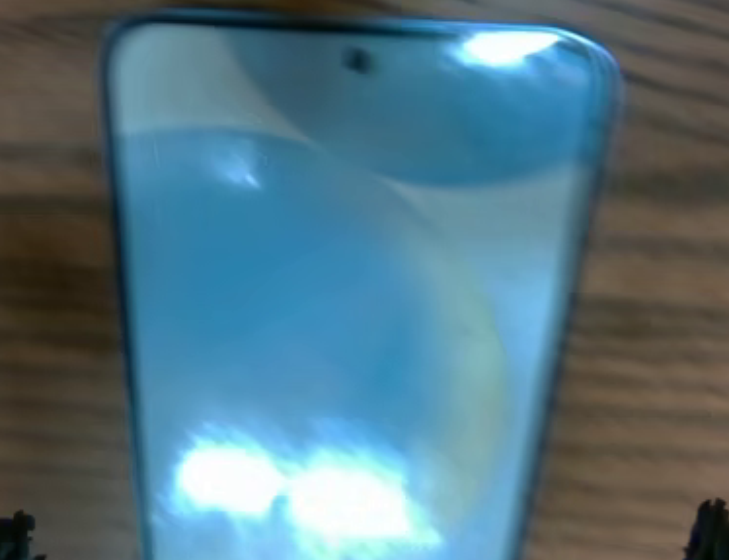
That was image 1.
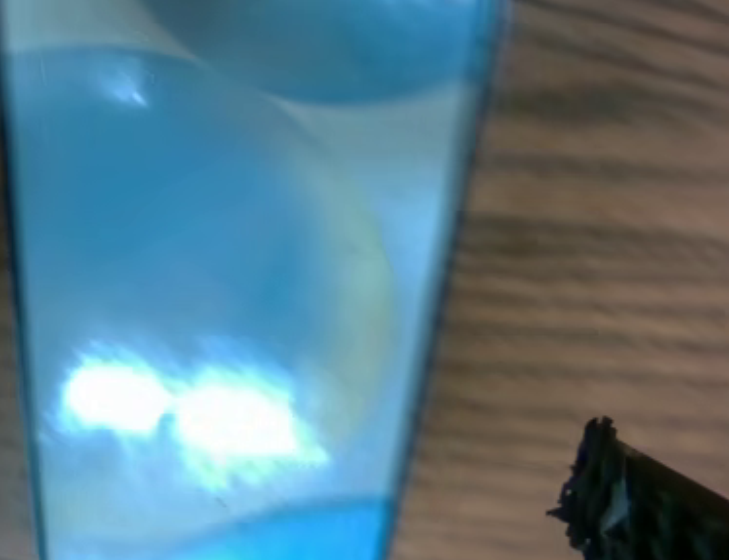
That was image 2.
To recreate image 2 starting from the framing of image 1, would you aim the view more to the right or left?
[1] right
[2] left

1

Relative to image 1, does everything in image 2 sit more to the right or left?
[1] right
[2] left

2

